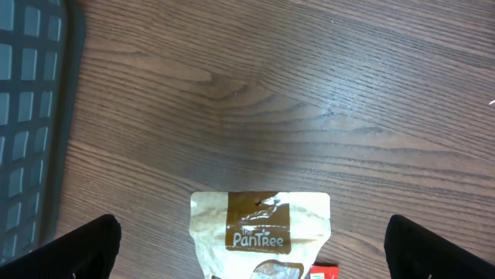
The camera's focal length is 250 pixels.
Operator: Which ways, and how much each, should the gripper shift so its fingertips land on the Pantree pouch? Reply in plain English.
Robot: You'd move 1.3 cm right, 13.5 cm down and 12.9 cm forward.
